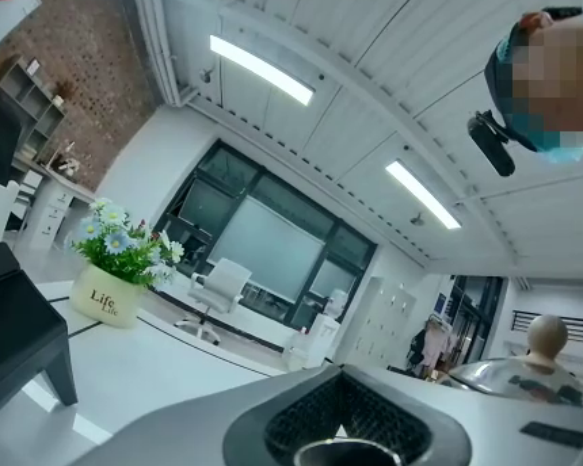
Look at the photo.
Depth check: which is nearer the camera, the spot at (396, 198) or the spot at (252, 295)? the spot at (396, 198)
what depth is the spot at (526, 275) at 175 cm
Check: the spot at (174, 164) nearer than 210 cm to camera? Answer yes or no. no
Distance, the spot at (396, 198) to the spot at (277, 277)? 233 cm
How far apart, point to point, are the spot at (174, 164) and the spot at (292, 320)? 316 cm
